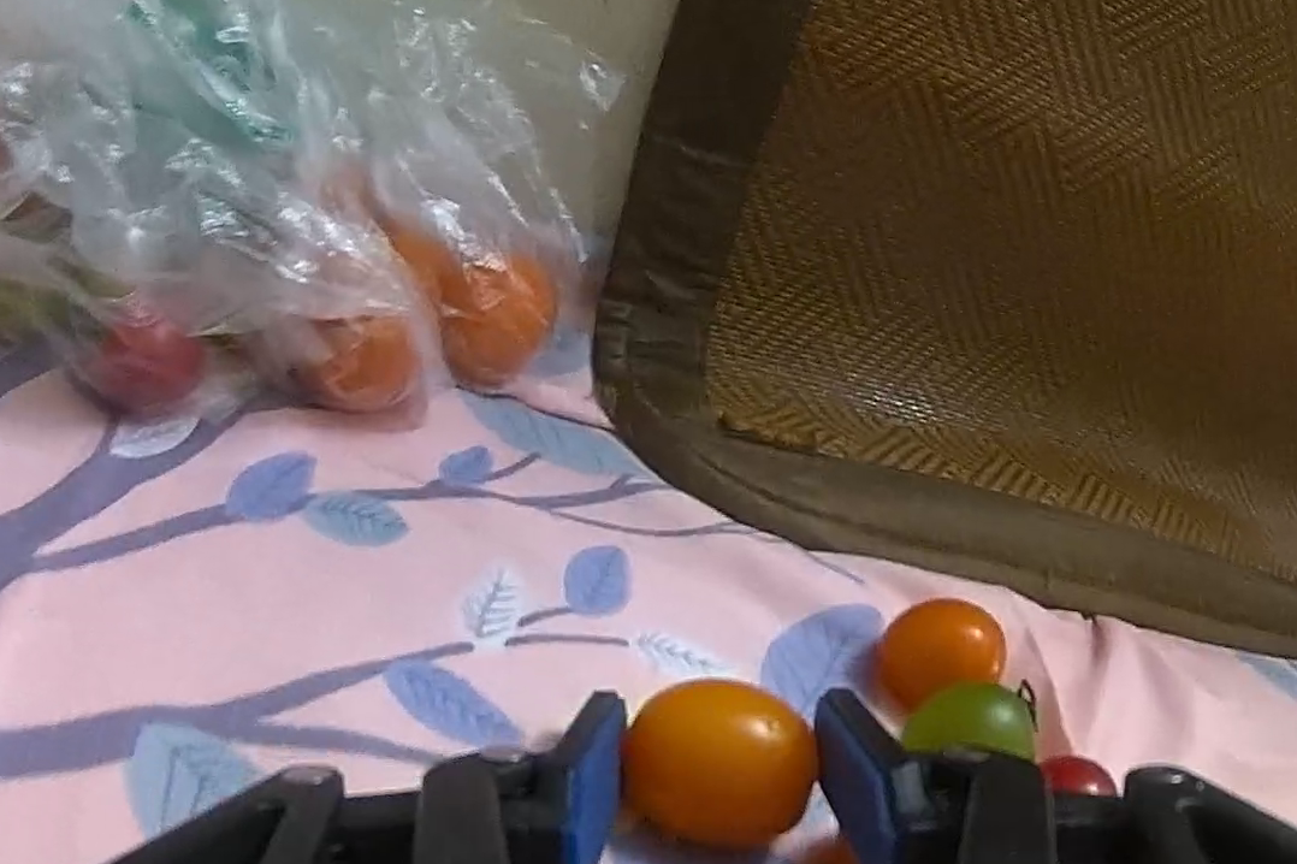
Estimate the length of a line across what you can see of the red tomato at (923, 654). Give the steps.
Physical size ~ 3.1 cm
Edge pixels: (878, 671), (1001, 627)
Size in the image = sqrt((1001 - 878)**2 + (671 - 627)**2) = 131 px
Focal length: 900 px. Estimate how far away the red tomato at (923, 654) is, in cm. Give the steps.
Depth = focal length * physical size / size in the image = 900 * 3.1 / 131 = 21.3 cm
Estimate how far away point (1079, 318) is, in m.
0.298
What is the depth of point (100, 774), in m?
0.116
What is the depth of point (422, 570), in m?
0.185
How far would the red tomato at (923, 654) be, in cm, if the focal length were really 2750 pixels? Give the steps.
Depth = focal length * physical size / size in the image = 2750 * 3.1 / 131 = 65.1 cm
